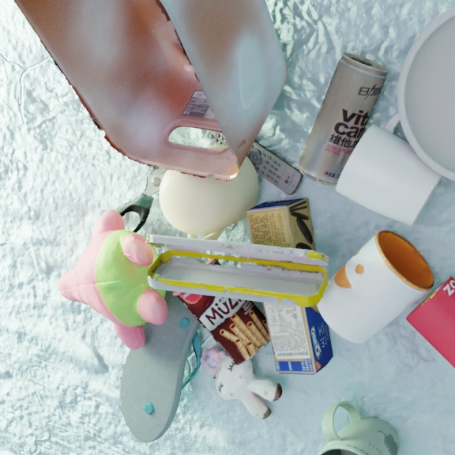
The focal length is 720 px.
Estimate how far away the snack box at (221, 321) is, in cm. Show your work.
Opposite edges: (178, 292), (239, 363)
Real size across the line of sight ≈ 11.6 cm
Size in the image = √((239 - 178)² + (363 - 292)²) = 94 px
Depth = focal length · real size / size in the image = 720 · 11.6 / 94 = 88.9 cm
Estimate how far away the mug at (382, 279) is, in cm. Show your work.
Opposite edges: (332, 331), (416, 249)
Real size across the line of sight ≈ 12.9 cm
Size in the image = √((416 - 332)² + (331 - 249)²) = 117 px
Depth = focal length · real size / size in the image = 720 · 12.9 / 117 = 79.4 cm
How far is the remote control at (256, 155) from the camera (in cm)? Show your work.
Opposite edges: (208, 131), (296, 190)
Real size across the line of sight ≈ 12.7 cm
Size in the image = √((296 - 208)² + (190 - 131)²) = 106 px
Depth = focal length · real size / size in the image = 720 · 12.7 / 106 = 86.3 cm
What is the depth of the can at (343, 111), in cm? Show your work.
Opposite edges: (367, 58), (316, 182)
Real size across the line of sight ≈ 14.5 cm
Size in the image = √((367 - 316)² + (182 - 58)²) = 134 px
Depth = focal length · real size / size in the image = 720 · 14.5 / 134 = 77.9 cm
